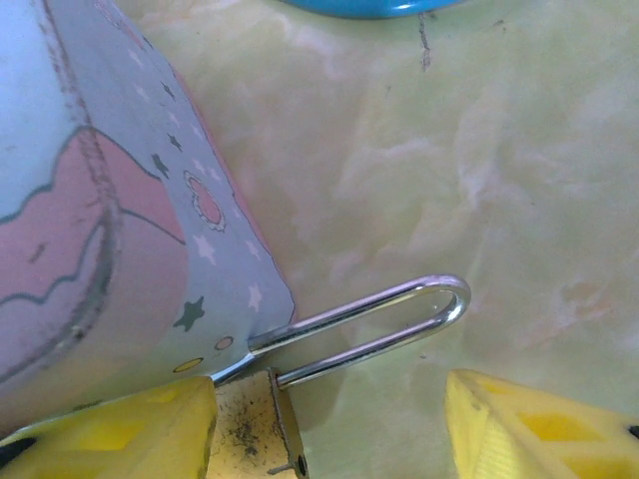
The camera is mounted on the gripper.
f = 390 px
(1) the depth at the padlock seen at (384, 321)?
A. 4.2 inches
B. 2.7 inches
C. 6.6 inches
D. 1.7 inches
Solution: A.
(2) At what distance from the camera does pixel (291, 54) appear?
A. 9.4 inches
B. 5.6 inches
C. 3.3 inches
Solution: B.
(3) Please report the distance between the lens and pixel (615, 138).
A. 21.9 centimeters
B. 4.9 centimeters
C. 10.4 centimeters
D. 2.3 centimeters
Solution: C.
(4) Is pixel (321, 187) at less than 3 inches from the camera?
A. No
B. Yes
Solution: A.
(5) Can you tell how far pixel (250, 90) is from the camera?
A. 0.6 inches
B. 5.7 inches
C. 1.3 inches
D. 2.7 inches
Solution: B.
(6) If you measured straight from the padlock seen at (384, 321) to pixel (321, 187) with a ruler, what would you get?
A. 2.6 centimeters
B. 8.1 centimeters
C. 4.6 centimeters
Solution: C.
